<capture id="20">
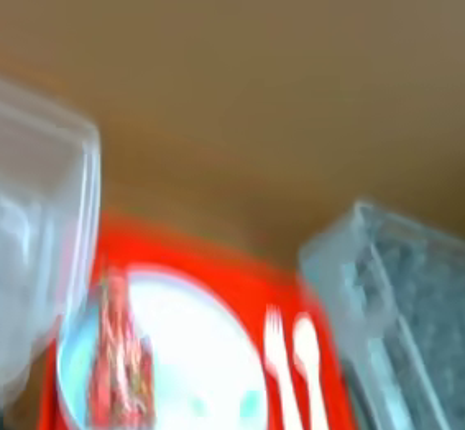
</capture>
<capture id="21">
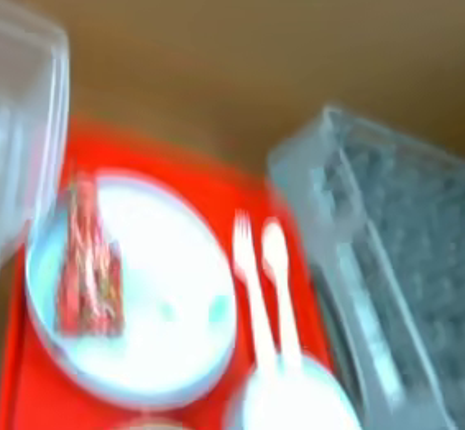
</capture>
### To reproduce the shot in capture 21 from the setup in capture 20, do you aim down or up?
Down.

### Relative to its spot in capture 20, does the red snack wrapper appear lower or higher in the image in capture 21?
Higher.

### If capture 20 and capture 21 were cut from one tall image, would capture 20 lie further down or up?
Up.

